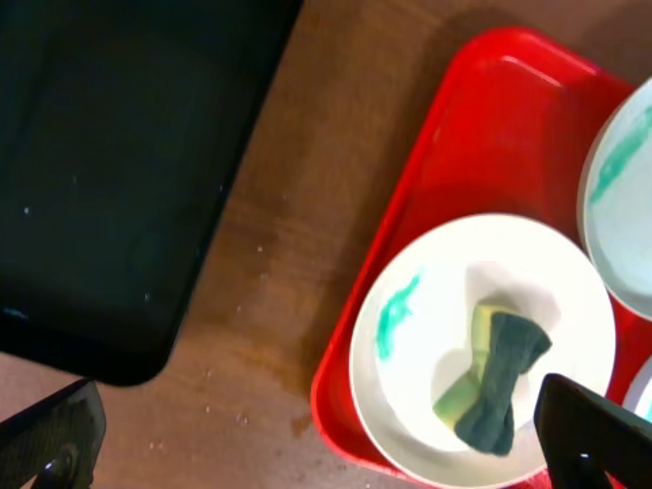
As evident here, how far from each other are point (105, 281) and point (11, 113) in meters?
0.110

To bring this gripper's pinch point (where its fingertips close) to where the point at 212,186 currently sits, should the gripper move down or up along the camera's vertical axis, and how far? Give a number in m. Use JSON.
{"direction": "up", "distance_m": 0.070}

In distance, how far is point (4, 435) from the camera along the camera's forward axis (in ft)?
0.218

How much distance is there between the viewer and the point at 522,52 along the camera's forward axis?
29.2cm

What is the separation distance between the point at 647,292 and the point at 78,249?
0.391 metres

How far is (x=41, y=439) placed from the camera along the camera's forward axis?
72 mm

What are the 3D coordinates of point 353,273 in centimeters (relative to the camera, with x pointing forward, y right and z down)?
(29.4, 1.8, 1.9)

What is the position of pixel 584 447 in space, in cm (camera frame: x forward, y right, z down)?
(7.9, 4.7, 3.7)

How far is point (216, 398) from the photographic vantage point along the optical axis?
286 mm

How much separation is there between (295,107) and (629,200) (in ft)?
0.796

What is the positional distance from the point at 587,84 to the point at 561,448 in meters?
0.293

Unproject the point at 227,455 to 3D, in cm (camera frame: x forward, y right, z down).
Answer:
(29.1, -6.5, 14.0)

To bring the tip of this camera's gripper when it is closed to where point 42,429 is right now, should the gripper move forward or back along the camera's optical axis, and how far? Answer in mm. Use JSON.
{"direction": "back", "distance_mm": 23}

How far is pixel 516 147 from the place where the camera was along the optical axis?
303 mm

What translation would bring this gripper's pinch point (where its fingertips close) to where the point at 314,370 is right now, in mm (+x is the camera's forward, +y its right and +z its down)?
(200, -6, 50)

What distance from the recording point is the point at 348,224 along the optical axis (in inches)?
11.44

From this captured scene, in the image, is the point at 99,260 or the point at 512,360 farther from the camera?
the point at 512,360

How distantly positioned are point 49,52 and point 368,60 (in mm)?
190

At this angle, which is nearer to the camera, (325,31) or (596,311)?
(325,31)

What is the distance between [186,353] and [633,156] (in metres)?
0.329

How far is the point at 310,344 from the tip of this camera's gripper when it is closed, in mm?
201

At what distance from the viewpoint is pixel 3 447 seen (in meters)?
0.064

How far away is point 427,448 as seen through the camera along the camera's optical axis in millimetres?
307

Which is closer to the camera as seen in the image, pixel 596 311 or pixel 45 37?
pixel 45 37

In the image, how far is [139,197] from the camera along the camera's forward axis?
266mm
